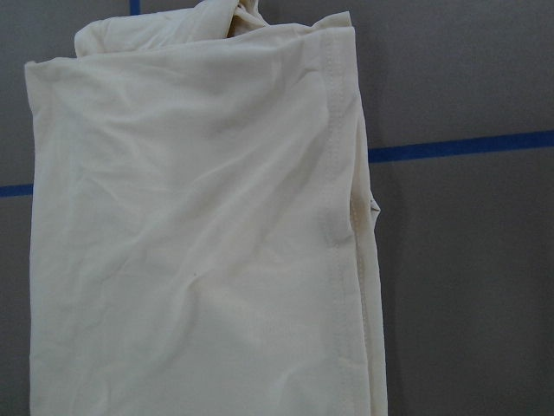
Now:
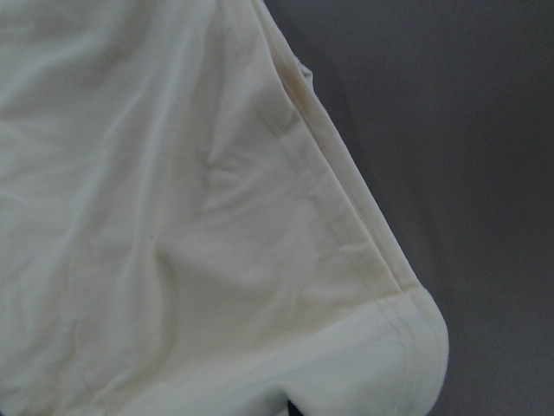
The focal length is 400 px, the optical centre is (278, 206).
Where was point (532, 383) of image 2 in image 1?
out of view
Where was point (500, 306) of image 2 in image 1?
out of view
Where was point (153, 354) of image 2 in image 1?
out of view
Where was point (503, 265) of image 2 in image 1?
out of view
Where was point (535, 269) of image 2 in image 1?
out of view
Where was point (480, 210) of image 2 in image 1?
out of view
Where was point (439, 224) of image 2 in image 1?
out of view
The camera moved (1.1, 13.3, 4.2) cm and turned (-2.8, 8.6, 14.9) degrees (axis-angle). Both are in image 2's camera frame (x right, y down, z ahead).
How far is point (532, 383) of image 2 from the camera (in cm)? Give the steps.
In image 1: out of view, so can't triangulate
Depth ~ 24.4 cm
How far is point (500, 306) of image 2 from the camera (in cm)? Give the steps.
In image 1: out of view, so can't triangulate
Depth ~ 24.3 cm
